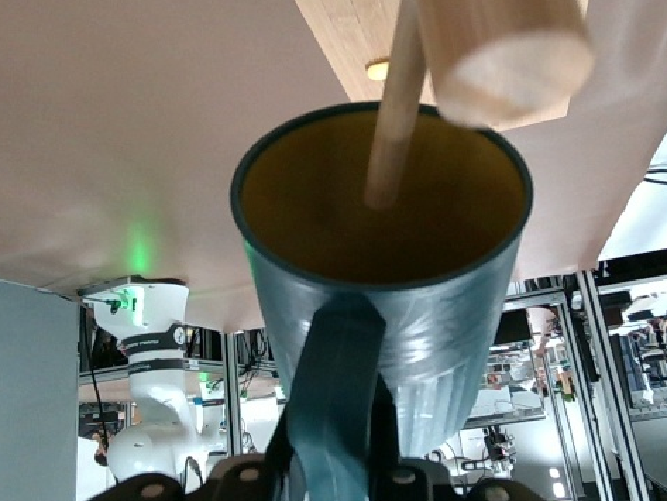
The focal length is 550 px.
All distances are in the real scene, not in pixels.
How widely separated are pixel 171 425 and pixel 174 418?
20mm

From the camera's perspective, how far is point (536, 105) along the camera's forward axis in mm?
84

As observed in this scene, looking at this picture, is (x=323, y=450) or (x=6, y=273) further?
(x=6, y=273)

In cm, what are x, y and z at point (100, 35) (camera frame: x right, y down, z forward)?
(-19.5, -18.1, 47.2)

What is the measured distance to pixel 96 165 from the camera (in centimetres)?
67.9

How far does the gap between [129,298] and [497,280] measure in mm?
1128

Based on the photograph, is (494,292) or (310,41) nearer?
(494,292)

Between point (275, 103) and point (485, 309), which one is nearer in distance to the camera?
point (485, 309)

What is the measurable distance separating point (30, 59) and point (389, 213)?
0.447m

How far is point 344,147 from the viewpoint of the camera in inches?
6.65

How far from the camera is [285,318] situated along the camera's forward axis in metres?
0.138

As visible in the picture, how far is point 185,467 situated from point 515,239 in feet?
3.541

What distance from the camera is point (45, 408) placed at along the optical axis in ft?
6.048

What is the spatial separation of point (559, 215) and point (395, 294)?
1.056m

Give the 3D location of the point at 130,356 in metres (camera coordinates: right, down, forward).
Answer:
(-0.415, 0.217, 1.158)

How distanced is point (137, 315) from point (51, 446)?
3.235ft

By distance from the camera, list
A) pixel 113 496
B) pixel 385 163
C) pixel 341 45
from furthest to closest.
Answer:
pixel 341 45
pixel 385 163
pixel 113 496

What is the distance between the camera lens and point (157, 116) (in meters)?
0.593

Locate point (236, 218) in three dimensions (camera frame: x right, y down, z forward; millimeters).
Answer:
(-24, -8, 140)

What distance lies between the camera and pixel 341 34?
47.3cm

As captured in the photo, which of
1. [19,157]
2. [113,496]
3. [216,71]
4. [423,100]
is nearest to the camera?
[113,496]

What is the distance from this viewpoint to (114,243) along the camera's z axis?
94.0 cm

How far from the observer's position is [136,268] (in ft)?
3.571
